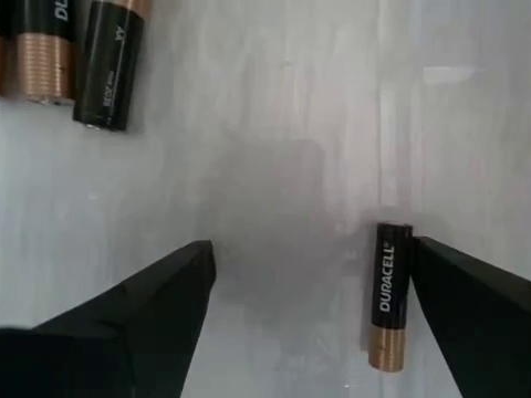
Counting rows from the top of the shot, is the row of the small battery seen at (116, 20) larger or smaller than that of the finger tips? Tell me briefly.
The row number is smaller for the small battery seen at (116, 20).
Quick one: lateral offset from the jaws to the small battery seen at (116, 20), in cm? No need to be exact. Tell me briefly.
5 cm left.
